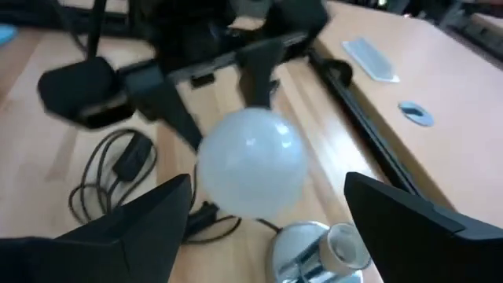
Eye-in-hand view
> Were the round silver socket dragged directly toward the gripper, would it drift right or left in this view?
left
> If this photo were mirrored horizontally, on which side of the gripper would the round silver socket appear, left or right?
left
> If this picture were rotated 90 degrees clockwise, which of the globe or the round silver socket would be further left?
the round silver socket
> Suppose you skip the globe except when it is farther from the camera than the round silver socket. Do you skip the globe?
yes
> If y increases upward from the bottom of the image, is the y of the round silver socket minus the y of the globe positive or negative?
negative
